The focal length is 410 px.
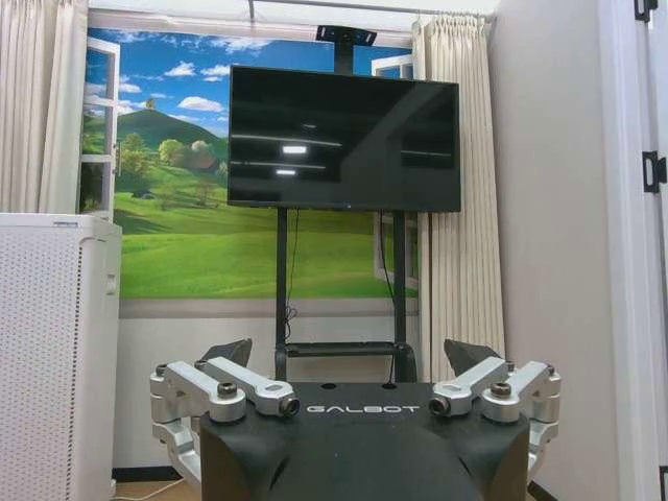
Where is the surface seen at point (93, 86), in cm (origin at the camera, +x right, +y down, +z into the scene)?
(-105.1, -75.3, 180.4)

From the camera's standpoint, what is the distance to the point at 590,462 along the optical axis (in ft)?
4.44

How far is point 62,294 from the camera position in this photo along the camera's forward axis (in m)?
1.24

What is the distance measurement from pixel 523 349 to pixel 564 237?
517 mm

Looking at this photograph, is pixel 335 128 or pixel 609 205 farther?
pixel 335 128

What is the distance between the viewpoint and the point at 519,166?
1728mm

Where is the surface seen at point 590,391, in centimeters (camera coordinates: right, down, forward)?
(87.7, 46.1, 135.3)

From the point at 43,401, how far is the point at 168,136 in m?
1.16

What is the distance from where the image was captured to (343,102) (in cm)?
166.3

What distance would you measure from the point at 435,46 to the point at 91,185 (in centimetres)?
168.1

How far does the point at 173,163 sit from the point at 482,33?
1.56 m

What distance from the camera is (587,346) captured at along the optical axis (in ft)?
4.47

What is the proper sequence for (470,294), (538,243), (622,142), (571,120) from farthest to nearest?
(470,294) → (538,243) → (571,120) → (622,142)

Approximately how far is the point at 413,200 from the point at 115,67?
4.792 feet

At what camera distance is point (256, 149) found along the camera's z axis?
1601 millimetres

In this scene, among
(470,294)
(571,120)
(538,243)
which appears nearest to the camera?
(571,120)

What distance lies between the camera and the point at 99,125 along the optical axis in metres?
1.79

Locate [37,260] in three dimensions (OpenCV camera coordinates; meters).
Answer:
(-0.897, 0.018, 1.242)

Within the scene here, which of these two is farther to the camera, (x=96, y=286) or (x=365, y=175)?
(x=365, y=175)

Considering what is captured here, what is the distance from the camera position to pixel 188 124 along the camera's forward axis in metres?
1.84

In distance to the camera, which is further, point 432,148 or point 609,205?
point 432,148

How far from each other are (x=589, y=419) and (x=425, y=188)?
3.330 ft

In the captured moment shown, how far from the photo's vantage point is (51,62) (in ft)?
5.53
